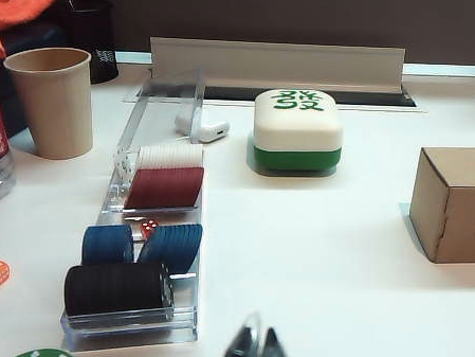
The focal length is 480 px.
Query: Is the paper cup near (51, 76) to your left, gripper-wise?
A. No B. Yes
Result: B
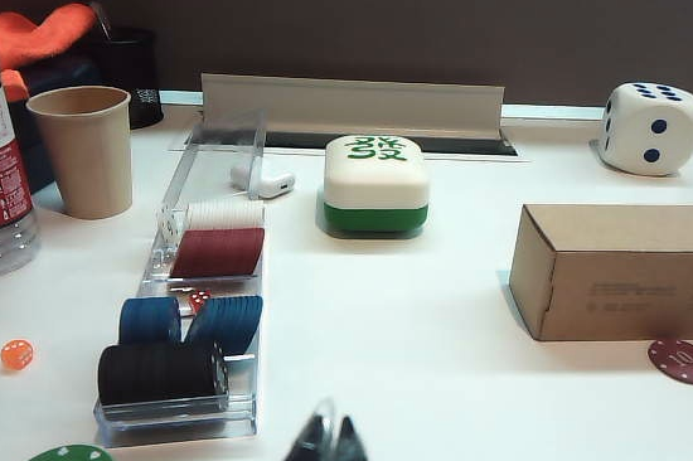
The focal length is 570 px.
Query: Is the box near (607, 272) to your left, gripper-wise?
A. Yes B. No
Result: B
